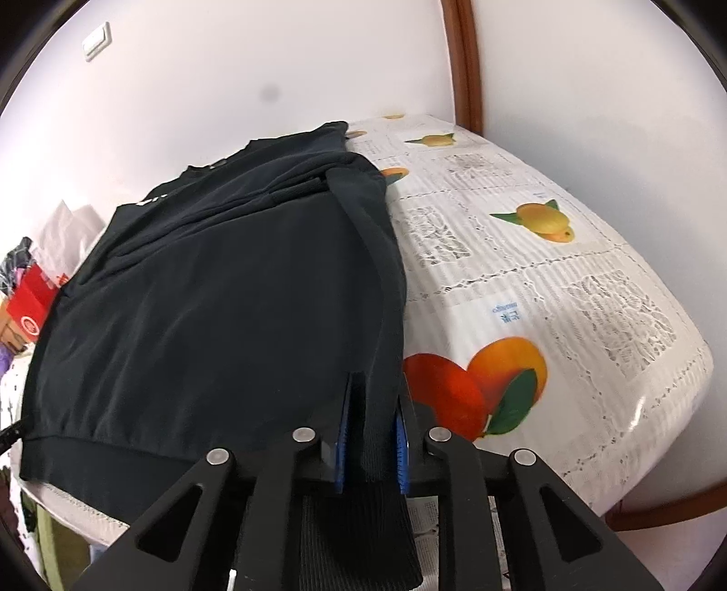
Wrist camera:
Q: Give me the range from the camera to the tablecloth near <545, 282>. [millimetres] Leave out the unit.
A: 158
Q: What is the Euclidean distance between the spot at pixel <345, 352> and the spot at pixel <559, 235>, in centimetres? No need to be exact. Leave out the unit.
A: 19
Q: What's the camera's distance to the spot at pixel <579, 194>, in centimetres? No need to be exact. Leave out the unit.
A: 32
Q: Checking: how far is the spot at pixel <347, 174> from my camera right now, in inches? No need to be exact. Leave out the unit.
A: 10
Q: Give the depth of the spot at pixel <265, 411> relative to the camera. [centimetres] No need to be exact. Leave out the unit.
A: 13
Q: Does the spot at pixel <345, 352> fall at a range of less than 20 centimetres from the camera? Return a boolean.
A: True
